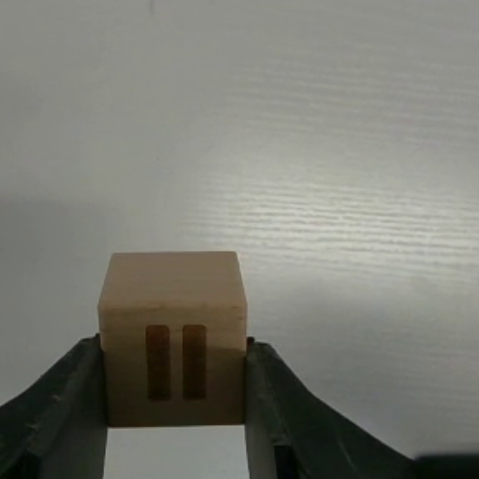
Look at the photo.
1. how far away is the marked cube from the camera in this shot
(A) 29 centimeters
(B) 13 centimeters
B
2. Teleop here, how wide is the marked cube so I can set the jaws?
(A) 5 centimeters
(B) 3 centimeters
B
